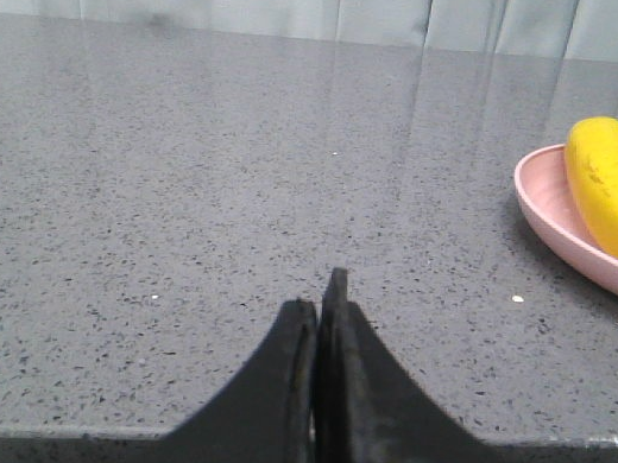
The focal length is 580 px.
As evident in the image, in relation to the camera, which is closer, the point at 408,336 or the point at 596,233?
the point at 408,336

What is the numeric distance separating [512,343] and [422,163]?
0.192 meters

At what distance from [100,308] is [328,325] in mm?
155

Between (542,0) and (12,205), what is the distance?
696mm

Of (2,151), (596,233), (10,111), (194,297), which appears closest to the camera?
(194,297)

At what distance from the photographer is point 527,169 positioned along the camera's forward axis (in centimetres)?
34.1

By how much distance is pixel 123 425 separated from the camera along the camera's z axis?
19.0 cm

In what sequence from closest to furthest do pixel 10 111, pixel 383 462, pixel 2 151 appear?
pixel 383 462, pixel 2 151, pixel 10 111

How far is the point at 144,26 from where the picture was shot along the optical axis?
745 millimetres

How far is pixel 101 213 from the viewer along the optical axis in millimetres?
310

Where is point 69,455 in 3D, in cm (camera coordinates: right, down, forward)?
(-7.4, 7.0, 18.8)

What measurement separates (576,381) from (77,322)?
0.629 ft

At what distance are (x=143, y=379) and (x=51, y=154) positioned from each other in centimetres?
21.8

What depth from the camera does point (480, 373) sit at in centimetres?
22.0

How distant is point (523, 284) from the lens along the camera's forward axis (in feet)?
0.903

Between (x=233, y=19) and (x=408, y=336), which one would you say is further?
(x=233, y=19)

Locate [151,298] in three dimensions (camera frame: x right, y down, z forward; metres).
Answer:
(-0.066, 0.028, 0.248)

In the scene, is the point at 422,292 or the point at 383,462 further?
the point at 422,292

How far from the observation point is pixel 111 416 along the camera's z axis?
19.3 cm

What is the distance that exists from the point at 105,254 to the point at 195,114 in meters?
0.213

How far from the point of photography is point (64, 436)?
0.609 feet

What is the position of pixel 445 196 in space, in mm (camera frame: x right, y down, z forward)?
(84, -22, 357)

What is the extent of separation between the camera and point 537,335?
0.242 m
